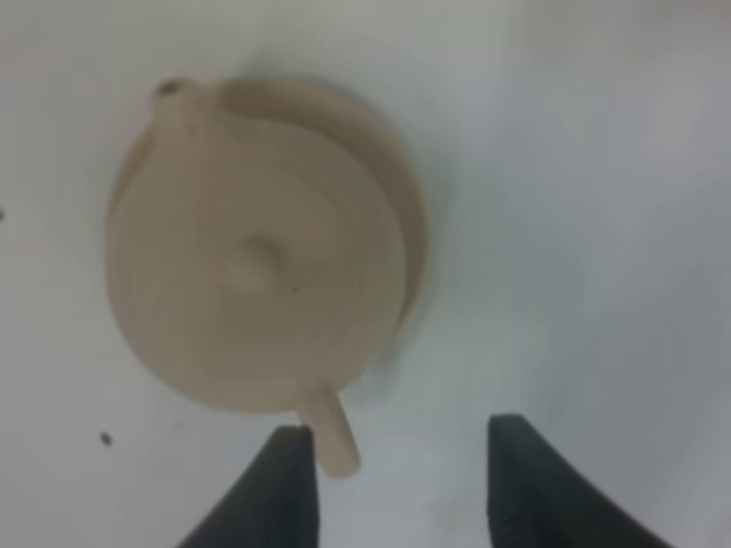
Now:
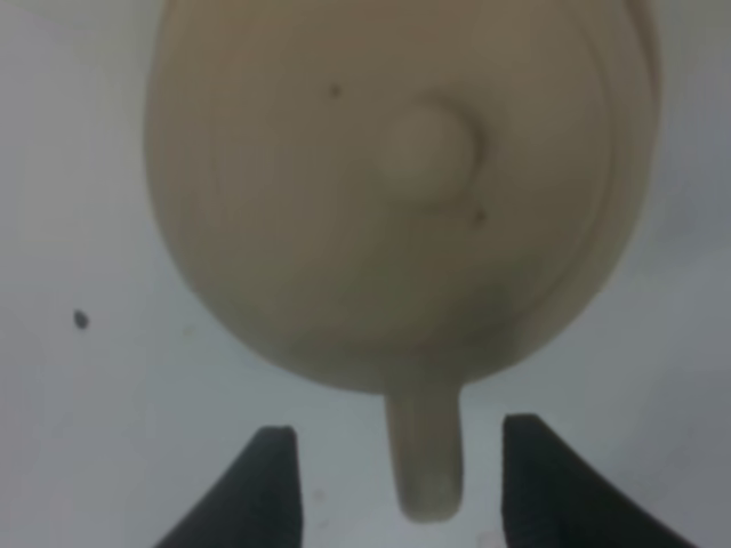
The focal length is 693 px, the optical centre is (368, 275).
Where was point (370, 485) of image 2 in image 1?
[339, 503]
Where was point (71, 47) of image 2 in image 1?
[50, 271]
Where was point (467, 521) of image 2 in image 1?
[419, 508]
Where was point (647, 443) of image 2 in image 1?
[526, 411]
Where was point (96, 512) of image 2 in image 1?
out of view
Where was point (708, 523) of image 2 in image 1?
[597, 456]
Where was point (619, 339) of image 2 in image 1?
[478, 344]
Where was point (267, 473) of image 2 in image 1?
on the gripper
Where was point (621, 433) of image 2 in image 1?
[506, 409]
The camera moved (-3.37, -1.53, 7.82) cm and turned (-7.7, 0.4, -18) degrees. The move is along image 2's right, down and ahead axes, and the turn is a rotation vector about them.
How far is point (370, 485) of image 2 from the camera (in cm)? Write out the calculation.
Match in image 1: (339, 503)
Lens distortion: small
With the camera's turn undone = (339, 503) rotated by (7.7, -0.4, 18) degrees = (283, 385)
Shift in y = 385 − 485 = -100 px
Pixels from centre = 385 − 275 = 110 px
Depth = (focal length × move down − pixels from centre × move ahead) / shift = (693 × (-1.53) − 110 × 7.82) / (-100) = (-1060.29 − 860.2) / (-100) = -1920.49 / (-100) = 19.2 cm
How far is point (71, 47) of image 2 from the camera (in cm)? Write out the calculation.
Match in image 1: (50, 271)
Lens distortion: small
With the camera's turn undone = (50, 271) rotated by (7.7, -0.4, 18) degrees = (70, 77)
Shift in y = 77 − 47 = 30 px
Pixels from centre = 77 − 275 = -198 px
Depth = (focal length × move down − pixels from centre × move ahead) / shift = (693 × (-1.53) − (-198) × 7.82) / 30 = (-1060.29 − (-1548.36)) / 30 = 488.07 / 30 = 16.3 cm
